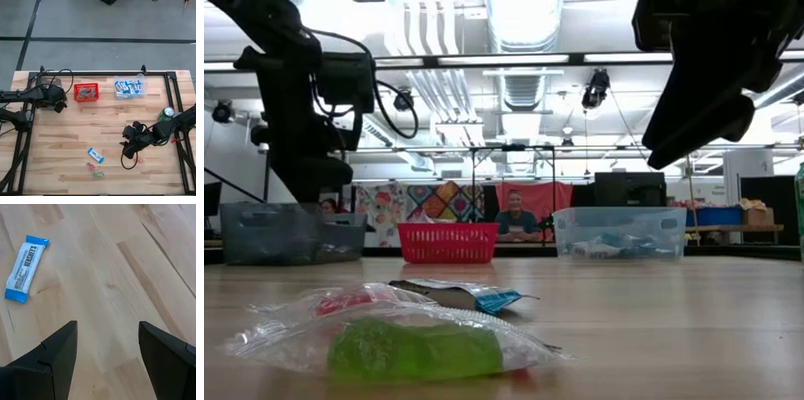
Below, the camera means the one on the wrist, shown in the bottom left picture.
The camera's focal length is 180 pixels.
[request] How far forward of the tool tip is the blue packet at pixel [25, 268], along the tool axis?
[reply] Approx. 13.7 centimetres
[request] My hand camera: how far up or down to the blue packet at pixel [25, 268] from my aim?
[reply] 1.3 centimetres up
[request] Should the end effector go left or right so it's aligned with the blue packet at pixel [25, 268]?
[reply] Left
